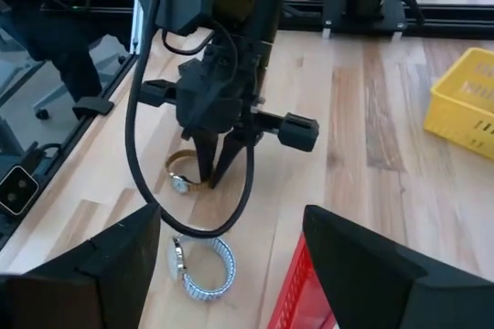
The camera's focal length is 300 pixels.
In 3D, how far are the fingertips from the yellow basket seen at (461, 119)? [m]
0.341 m
